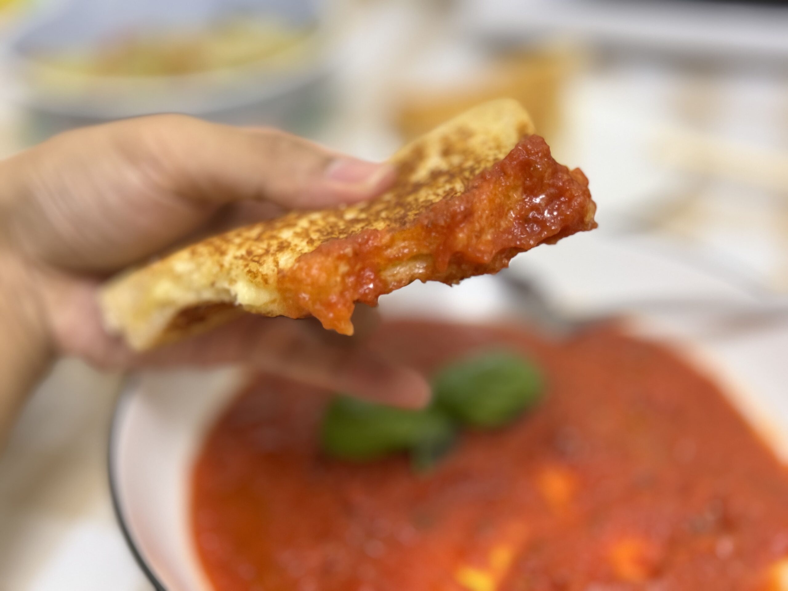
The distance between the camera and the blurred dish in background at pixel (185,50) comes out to 50 cm.
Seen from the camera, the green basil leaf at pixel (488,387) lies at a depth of 32 cm.
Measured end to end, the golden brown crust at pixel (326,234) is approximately 12 cm.
